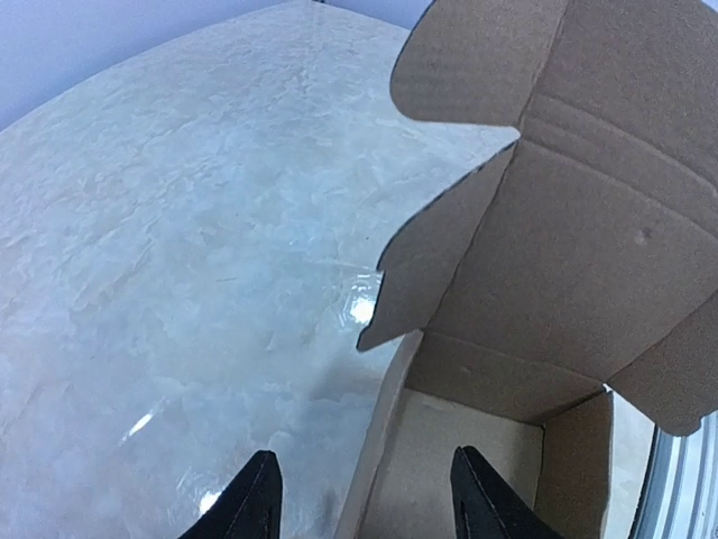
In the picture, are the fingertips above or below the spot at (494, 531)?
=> Above
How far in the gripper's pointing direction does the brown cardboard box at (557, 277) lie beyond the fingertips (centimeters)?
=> 4.9 centimeters
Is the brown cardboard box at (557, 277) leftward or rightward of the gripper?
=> Right
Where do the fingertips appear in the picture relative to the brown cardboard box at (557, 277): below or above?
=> Below
